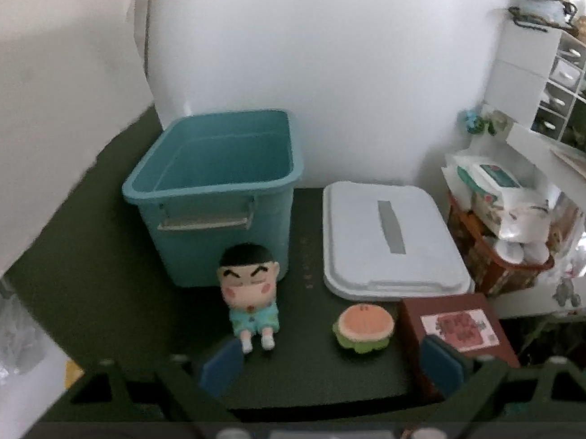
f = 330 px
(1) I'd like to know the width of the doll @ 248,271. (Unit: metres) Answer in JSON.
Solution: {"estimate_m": 0.053}
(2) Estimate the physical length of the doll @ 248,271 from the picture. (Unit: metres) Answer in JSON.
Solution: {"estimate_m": 0.098}
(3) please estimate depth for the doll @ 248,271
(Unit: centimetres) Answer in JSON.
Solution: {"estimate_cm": 31.9}
